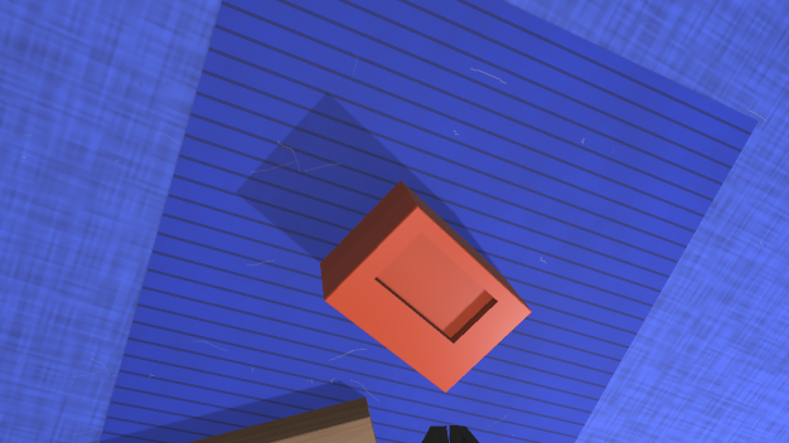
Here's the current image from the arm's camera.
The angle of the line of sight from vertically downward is 22°.
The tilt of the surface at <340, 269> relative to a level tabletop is 90°.
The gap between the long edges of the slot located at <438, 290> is 0.03 m.
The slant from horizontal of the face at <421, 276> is 0°.
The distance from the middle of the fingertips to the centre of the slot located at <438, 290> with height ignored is 0.04 m.
